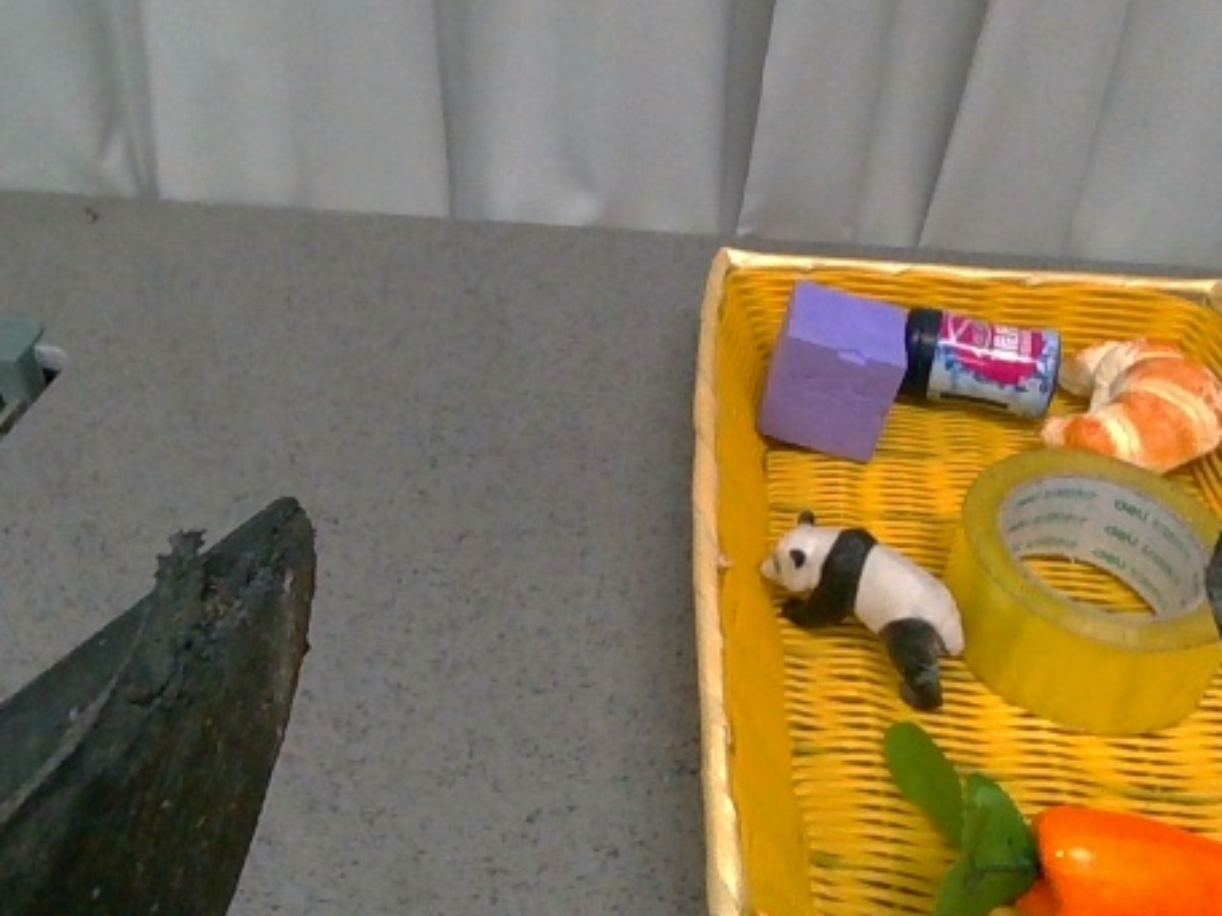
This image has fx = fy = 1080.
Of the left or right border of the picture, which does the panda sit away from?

left

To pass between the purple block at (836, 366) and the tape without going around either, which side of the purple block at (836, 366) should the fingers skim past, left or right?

right

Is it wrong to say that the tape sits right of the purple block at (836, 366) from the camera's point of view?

no

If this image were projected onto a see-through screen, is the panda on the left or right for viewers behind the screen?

left

